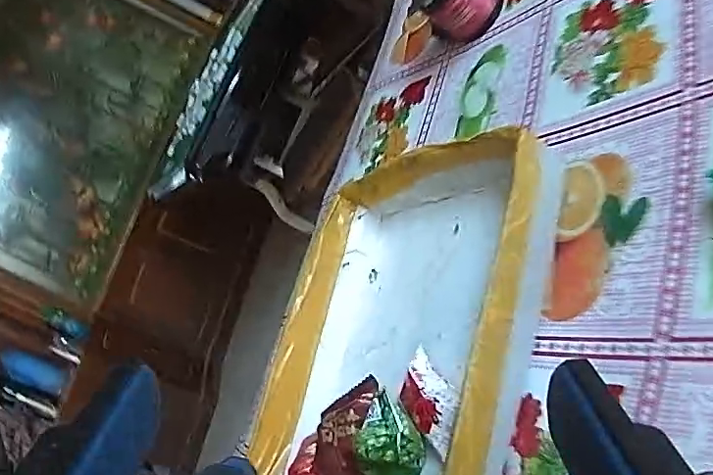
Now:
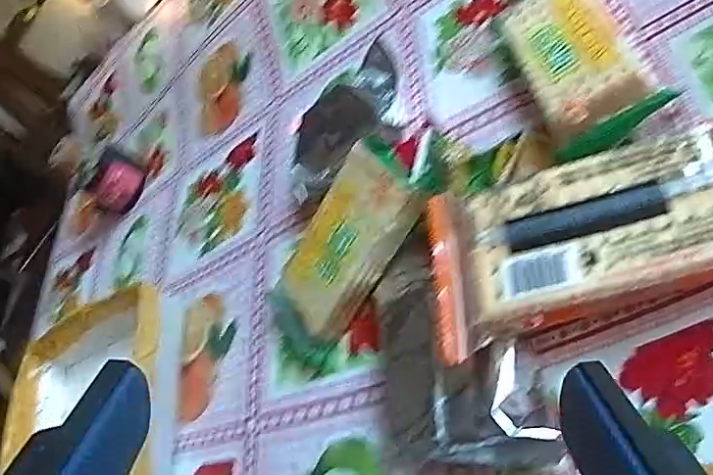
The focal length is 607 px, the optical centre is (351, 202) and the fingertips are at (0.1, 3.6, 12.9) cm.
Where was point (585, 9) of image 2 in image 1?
out of view
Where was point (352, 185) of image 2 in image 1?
out of view
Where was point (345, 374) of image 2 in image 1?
out of view
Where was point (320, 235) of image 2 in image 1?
out of view
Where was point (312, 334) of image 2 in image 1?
out of view
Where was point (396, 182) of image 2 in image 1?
out of view
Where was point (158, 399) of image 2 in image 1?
[526, 279]
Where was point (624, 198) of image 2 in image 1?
out of view
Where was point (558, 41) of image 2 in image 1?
out of view
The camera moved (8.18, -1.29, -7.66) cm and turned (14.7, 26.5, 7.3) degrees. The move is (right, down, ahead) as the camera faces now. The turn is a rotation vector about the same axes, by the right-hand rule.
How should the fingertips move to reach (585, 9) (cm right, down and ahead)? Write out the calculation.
In image 1: out of view, so can't triangulate
Depth ≈ 25.5 cm
Right of the camera ≈ 10.8 cm
Down from the camera ≈ -8.9 cm
From the fingertips = (right, down, depth) − fingertips = (10.8, -8.9, 25.5) − (0.1, 3.6, 12.9) = (10.7, -12.5, 12.6) cm
Is that point where the fingertips would close? no
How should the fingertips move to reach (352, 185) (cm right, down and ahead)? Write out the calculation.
In image 1: out of view, so can't triangulate
Depth ≈ 28.5 cm
Right of the camera = (x − centre x) × depth ÷ focal length = (352 − 351) × 28.5 ÷ 607 = 0.0 cm
Down from the camera = (y − centre y) × depth ÷ focal length = (185 − 202) × 28.5 ÷ 607 = -0.8 cm
From the fingertips = (right, down, depth) − fingertips = (0.0, -0.8, 28.5) − (0.1, 3.6, 12.9) = (-0.1, -4.4, 15.6) cm
Is that point where the fingertips would close? no
